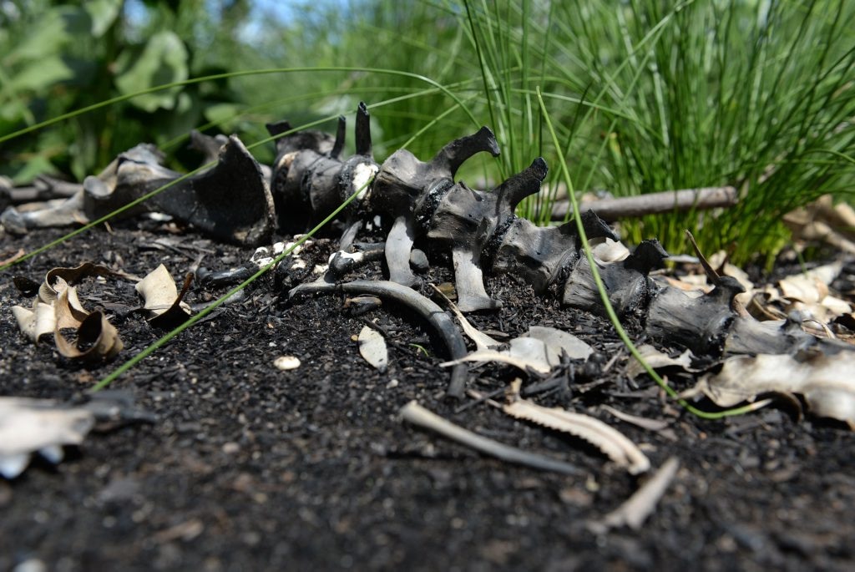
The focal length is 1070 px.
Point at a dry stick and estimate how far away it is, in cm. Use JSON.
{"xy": [651, 204], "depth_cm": 64.2}
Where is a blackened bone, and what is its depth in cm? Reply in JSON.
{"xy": [413, 305], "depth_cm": 50.2}
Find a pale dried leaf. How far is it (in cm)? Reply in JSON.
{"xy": [584, 432], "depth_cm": 42.3}
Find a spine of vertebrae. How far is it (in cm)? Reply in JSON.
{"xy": [503, 237], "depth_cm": 52.7}
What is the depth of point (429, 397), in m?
0.451
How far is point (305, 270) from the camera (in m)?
0.538
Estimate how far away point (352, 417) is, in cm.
43.6
